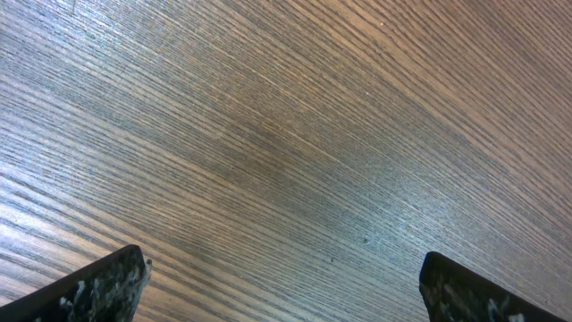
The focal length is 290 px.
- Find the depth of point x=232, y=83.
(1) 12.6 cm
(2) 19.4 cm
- (1) 12.6 cm
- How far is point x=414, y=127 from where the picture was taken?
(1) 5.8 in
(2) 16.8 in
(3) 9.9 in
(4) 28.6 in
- (1) 5.8 in
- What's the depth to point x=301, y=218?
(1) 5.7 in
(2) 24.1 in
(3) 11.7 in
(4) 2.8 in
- (1) 5.7 in
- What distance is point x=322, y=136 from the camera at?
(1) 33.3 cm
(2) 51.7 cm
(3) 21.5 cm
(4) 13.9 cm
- (4) 13.9 cm
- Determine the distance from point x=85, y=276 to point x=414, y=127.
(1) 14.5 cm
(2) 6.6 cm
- (1) 14.5 cm
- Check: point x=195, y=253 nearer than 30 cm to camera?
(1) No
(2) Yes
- (2) Yes
